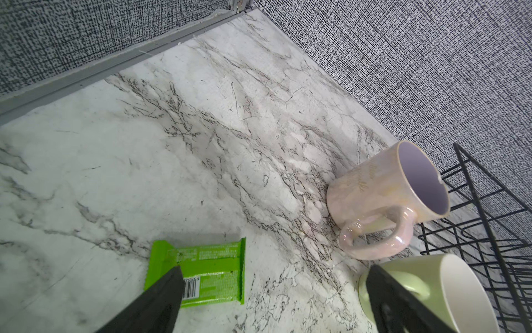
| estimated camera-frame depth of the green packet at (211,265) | 16.7 centimeters |
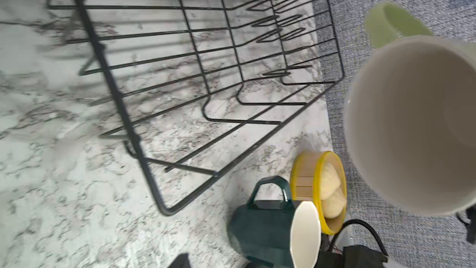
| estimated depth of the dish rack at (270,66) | 50.9 centimeters |
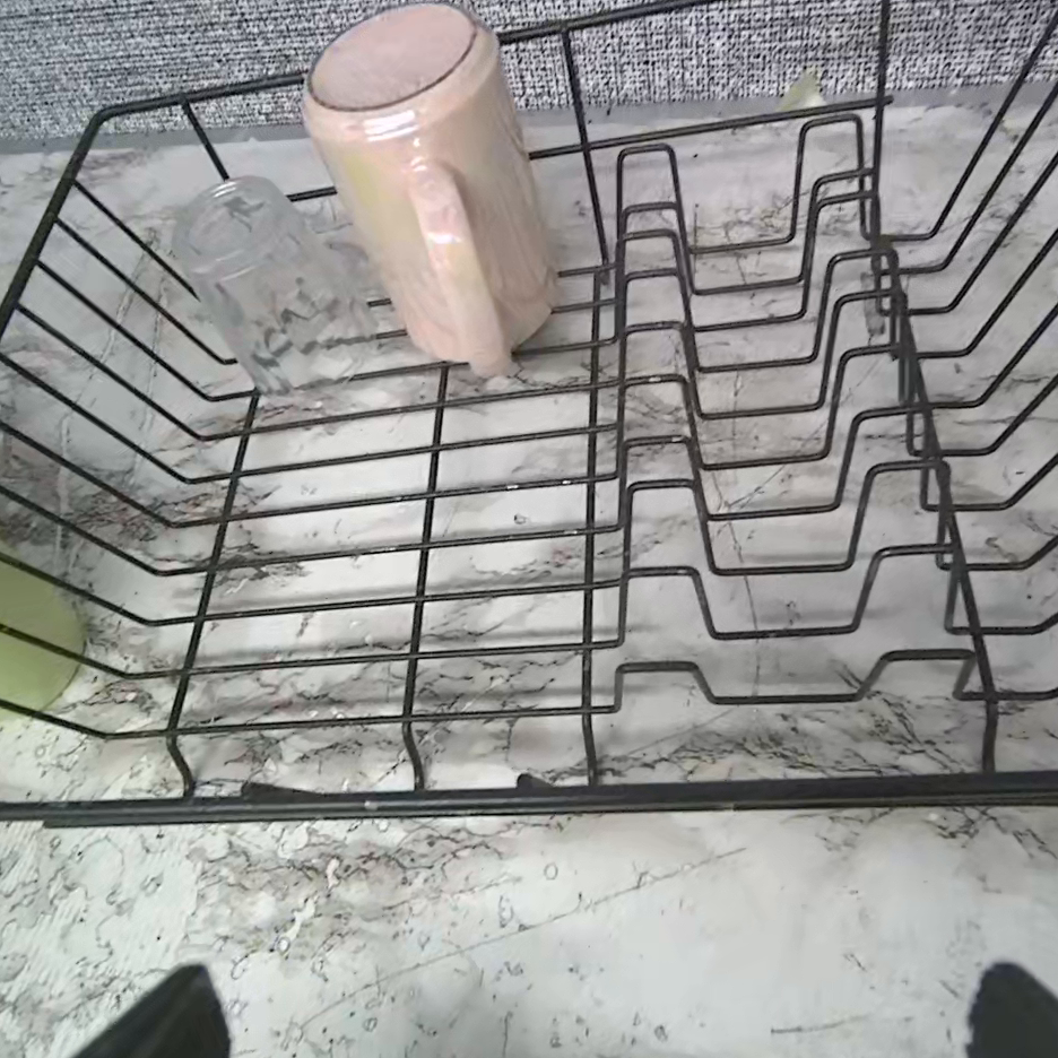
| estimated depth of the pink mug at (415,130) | 28.8 centimeters |
